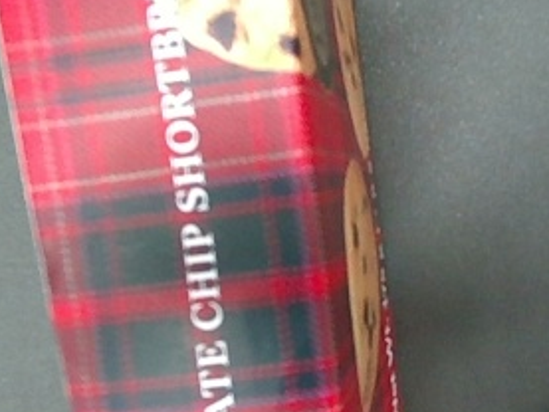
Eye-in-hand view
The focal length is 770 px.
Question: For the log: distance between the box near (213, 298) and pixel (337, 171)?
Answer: 3.0 cm

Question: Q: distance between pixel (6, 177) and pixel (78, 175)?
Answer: 10.6 cm

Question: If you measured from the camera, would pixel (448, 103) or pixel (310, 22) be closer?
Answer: pixel (310, 22)

